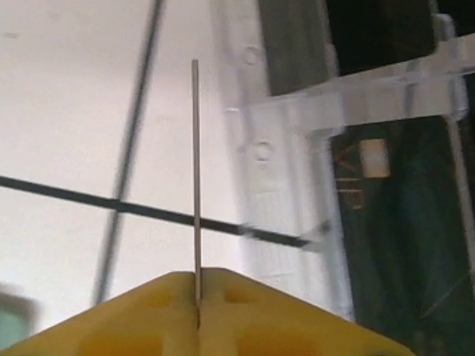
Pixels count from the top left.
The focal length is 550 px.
* **end effector tip to the dark credit card near column 393, row 167 distance:** 3.2 inches
